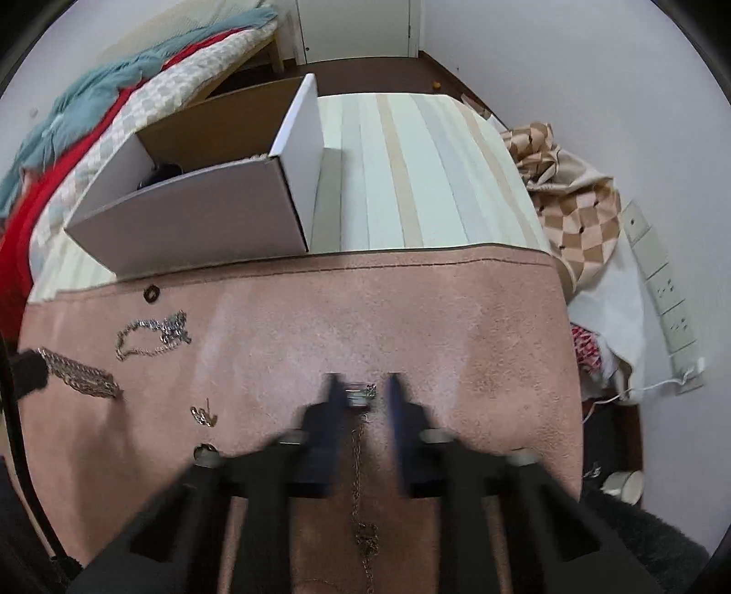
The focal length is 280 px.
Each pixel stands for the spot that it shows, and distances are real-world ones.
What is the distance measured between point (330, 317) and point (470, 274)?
0.081 metres

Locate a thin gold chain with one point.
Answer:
(359,462)

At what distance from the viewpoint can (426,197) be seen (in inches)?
6.92

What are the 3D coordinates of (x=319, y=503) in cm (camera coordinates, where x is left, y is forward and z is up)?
(2.0, 10.5, -8.7)

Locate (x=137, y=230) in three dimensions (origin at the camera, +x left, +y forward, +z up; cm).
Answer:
(13.5, 12.2, 4.8)

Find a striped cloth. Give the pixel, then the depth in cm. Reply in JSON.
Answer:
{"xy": [411, 174], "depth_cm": 18.6}

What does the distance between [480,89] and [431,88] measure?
32.4 centimetres

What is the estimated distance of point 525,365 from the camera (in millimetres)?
128

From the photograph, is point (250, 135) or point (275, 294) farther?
point (250, 135)

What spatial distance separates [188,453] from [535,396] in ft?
0.601

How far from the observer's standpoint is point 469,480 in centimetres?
5.6

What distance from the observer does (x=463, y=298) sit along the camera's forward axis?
0.474 feet

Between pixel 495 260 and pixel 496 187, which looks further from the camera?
pixel 496 187

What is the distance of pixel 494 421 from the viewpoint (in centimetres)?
11.7

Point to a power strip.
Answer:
[663,283]

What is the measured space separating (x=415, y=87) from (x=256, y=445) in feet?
5.487

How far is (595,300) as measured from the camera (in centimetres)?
41.8

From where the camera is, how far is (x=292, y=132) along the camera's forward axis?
0.358 feet

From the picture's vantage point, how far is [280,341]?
13.9 centimetres
